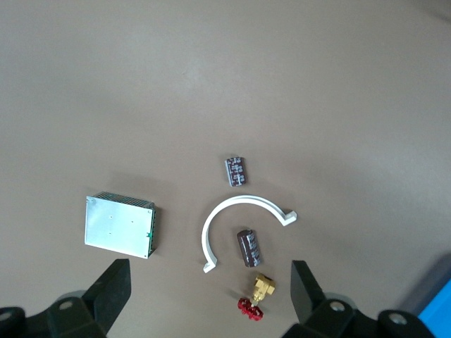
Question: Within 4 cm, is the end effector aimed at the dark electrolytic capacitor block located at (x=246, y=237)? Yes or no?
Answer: No.

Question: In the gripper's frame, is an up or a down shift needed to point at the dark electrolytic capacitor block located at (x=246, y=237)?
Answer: Down.

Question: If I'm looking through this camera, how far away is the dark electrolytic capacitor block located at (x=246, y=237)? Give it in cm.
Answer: About 48.2 cm.

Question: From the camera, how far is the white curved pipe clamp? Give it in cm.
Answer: About 47.3 cm.

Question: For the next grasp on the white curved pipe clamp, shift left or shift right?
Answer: Right.

